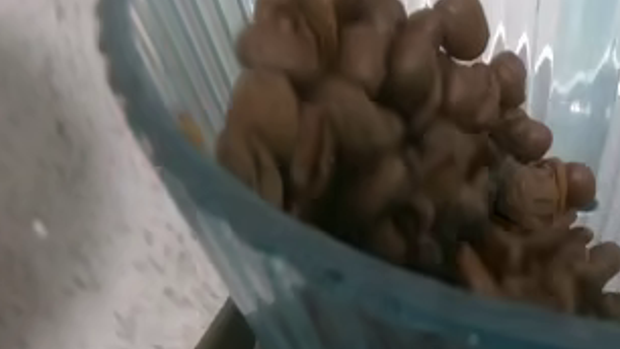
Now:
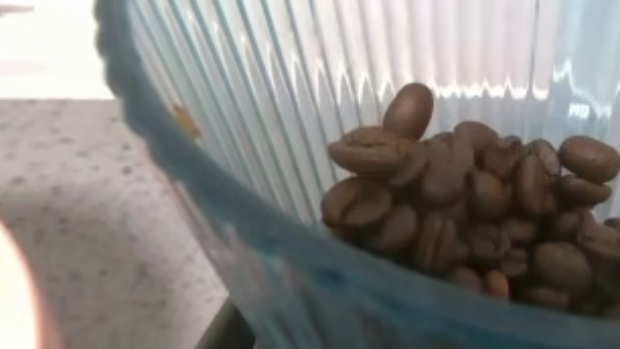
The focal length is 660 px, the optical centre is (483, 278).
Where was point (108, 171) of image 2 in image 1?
[33, 5]
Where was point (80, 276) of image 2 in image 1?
out of view
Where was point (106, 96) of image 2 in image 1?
out of view
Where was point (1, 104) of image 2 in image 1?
out of view
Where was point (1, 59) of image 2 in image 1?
out of view
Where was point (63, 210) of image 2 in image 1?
out of view
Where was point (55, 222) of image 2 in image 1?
out of view
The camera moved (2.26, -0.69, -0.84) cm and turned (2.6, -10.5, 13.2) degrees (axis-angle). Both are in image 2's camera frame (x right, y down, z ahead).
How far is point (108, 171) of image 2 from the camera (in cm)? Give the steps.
Same point in image 1: (33, 5)
Lens distortion: small
Corrected for the turn = (33, 5) rotated by (-2.6, 10.5, -13.2) degrees = (156, 149)
Disparity in x = 156 - 108 = 48 px
Pixels from centre = 156 - 483 = -327 px
Depth = (focal length · move right - pixels from centre · move ahead) / disparity = (660 · 2.26 - (-327) · (-0.84)) / 48 = (1491.6 - 274.68) / 48 = 1216.92 / 48 = 25.4 cm
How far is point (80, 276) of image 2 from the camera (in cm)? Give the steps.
Same point in image 1: out of view, so can't triangulate
Estimated depth ≈ 22.6 cm
